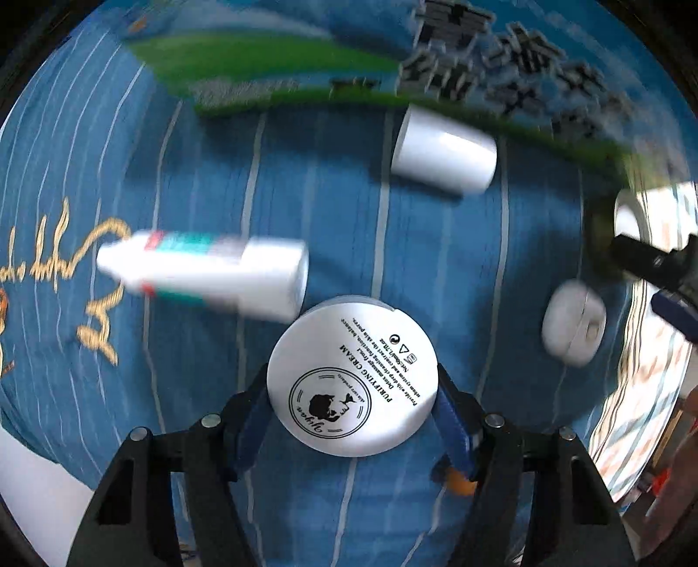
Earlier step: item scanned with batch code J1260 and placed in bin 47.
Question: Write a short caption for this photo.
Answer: Gripper holding a jar over blue striped fabric

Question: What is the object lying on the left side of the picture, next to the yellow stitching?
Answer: It is a white squeeze bottle or tube with a green and red label.

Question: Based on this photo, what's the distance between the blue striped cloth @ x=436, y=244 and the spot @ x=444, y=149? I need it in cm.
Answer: 4.4 cm

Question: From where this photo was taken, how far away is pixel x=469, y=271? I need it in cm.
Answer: 12.1 cm

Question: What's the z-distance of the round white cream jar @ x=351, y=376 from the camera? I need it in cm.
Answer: 8.7 cm

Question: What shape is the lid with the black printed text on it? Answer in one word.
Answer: Round

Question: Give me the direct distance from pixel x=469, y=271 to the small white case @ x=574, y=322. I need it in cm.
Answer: 6.9 cm

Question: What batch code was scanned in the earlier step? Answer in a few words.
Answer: Batch code J1260

